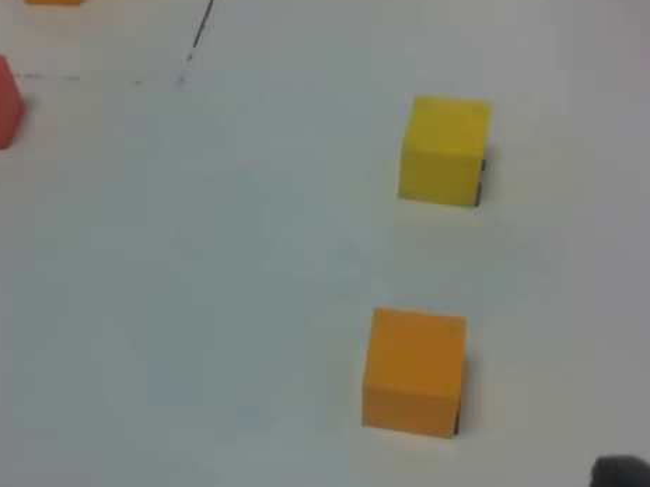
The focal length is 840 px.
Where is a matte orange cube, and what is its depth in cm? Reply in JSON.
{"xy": [415, 349], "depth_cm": 35.0}
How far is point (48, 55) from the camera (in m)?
0.554
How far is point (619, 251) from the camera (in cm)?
41.9
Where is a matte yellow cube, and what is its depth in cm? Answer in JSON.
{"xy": [443, 150], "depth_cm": 41.9}
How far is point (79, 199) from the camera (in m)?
0.471
